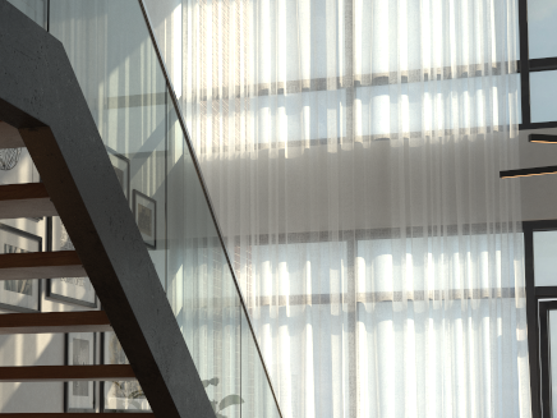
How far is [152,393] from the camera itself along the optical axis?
4042 mm

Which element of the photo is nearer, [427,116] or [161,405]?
[161,405]

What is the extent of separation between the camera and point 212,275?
480 centimetres

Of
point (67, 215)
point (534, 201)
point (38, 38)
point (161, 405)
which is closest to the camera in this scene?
point (38, 38)

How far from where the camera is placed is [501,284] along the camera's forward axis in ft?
24.3

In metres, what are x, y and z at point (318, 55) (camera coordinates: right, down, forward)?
(0.27, -1.06, 8.06)

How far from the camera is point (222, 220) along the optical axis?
7.90 metres

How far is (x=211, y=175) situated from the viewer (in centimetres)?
799

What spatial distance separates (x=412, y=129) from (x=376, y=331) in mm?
1369

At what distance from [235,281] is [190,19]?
3.56 meters

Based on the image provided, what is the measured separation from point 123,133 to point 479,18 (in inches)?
175

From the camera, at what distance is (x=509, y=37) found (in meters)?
7.69

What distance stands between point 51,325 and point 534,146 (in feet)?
15.1

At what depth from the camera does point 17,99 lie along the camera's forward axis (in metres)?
2.98

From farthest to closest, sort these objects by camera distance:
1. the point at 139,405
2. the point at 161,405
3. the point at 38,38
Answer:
the point at 139,405 → the point at 161,405 → the point at 38,38

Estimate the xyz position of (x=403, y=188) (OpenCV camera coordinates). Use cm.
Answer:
(83, -13, 768)

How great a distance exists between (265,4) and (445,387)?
118 inches

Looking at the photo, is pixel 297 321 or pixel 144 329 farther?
pixel 297 321

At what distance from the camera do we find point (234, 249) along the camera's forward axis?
785 cm

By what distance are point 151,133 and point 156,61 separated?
29 centimetres

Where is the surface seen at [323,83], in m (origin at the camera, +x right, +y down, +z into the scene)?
(0.31, -0.86, 8.02)

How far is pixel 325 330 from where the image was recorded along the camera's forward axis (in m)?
7.72

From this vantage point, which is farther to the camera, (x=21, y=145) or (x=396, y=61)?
(x=396, y=61)
